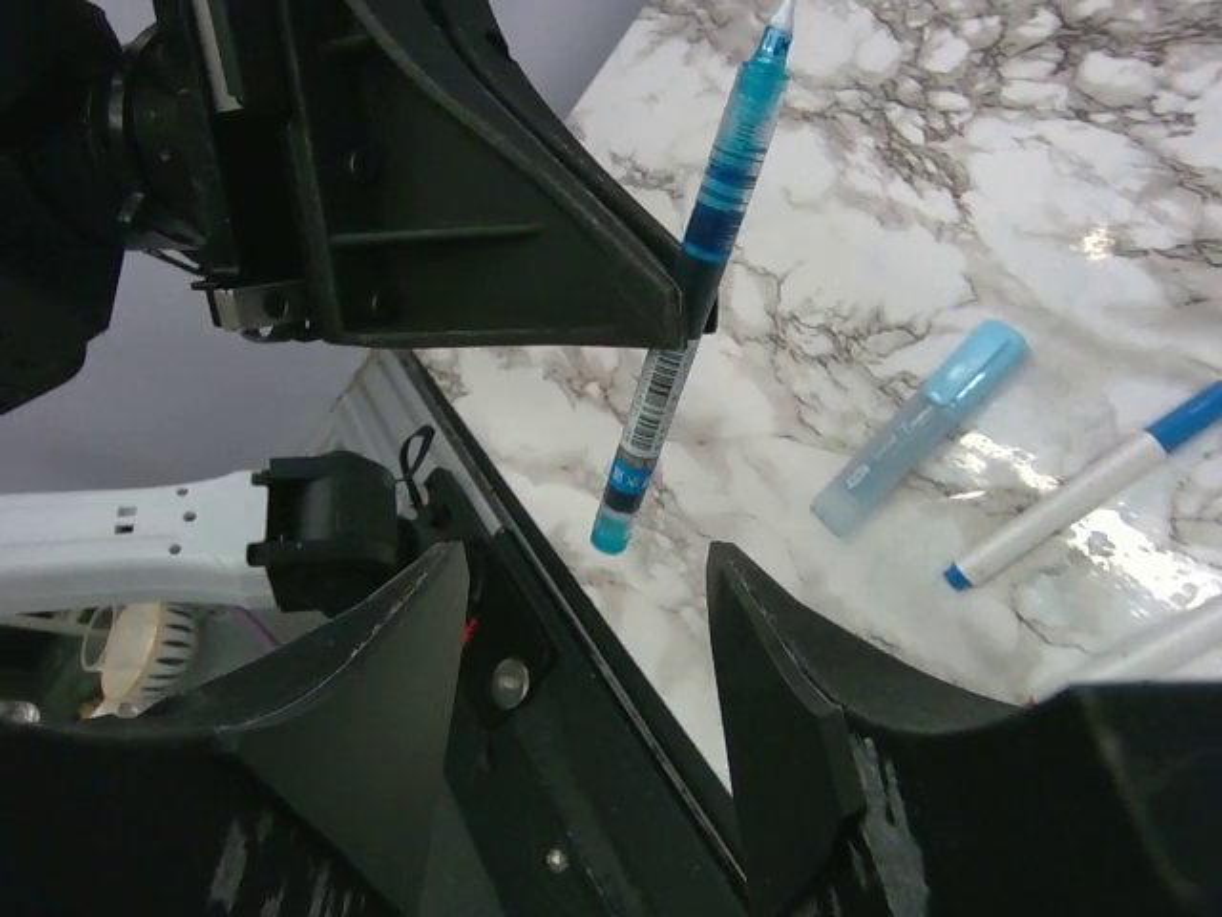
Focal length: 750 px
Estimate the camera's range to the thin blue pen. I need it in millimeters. Roughly 129 millimetres
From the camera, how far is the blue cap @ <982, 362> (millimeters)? Roughly 322 millimetres
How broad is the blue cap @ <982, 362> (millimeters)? Roughly 24 millimetres
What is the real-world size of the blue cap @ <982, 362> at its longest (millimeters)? Roughly 42 millimetres
